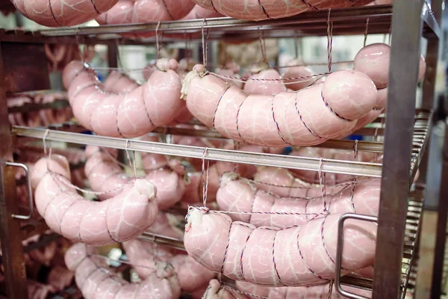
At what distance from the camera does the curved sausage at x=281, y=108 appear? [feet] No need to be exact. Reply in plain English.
Approximately 4 ft.
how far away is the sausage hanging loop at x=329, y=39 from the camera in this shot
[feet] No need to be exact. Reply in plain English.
Its depth is about 4 ft.
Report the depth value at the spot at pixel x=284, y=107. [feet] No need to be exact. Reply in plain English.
It's roughly 4 ft from the lens.
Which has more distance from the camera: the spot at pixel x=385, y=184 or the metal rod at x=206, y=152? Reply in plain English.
The farther one is the metal rod at x=206, y=152.
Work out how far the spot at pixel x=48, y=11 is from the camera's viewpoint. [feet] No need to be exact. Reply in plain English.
5 ft, roughly.
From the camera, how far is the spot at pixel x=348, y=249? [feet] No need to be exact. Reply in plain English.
The depth is 4 ft.
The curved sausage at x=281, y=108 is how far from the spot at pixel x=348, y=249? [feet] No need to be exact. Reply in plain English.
Roughly 1 ft in a straight line.
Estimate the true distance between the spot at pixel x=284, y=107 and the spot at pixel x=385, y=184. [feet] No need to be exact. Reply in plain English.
1 ft or so.
